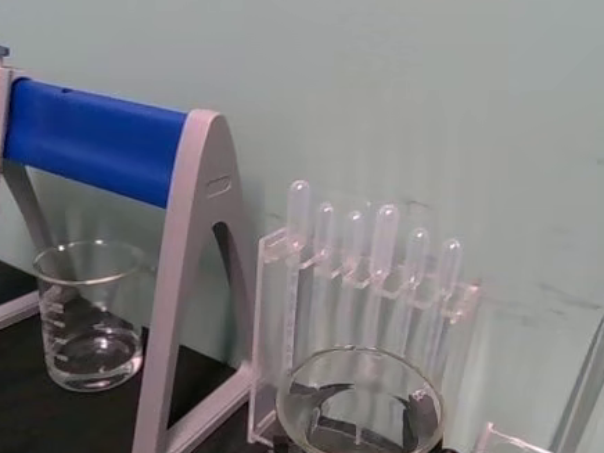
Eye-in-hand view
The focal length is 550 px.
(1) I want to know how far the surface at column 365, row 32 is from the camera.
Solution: Around 0.389 m.
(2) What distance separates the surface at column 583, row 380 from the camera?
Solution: Around 0.371 m.
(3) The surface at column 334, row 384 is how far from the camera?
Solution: Around 0.163 m.
